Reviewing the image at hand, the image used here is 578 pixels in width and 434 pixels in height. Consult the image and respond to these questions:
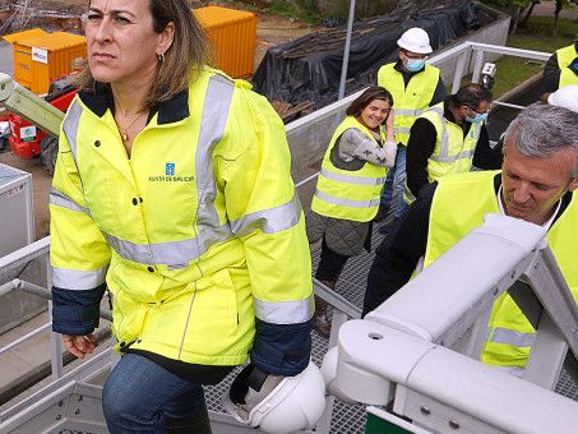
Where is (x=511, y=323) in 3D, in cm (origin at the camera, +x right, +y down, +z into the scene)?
(72, 35, 280)

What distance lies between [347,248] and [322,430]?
6.29 ft

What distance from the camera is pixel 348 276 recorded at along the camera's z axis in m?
5.95

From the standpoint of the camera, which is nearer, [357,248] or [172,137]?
[172,137]

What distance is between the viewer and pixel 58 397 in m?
3.09

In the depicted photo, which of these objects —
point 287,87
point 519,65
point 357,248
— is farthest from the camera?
point 519,65

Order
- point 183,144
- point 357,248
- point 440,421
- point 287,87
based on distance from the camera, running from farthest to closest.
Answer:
point 287,87 → point 357,248 → point 183,144 → point 440,421

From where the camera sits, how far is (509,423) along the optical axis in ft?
3.41

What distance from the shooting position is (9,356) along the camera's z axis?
9.02m

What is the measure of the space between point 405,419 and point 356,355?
0.41 ft

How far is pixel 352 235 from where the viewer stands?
5.43 metres

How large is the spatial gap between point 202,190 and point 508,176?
105 centimetres

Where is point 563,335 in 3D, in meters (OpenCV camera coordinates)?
(0.53, 0.23, 1.70)

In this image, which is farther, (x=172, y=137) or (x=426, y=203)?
(x=426, y=203)

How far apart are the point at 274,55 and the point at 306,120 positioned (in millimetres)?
12156

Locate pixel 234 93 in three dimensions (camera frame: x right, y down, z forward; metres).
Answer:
(-0.16, -0.36, 2.15)

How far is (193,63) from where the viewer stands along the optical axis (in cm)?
216

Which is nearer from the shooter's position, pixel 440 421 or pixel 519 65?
pixel 440 421

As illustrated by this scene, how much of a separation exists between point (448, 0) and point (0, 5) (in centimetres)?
1999

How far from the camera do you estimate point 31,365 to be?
8.87 meters

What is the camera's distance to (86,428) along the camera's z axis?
3.26 meters

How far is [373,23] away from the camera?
22.3 metres

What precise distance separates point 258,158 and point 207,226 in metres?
0.26
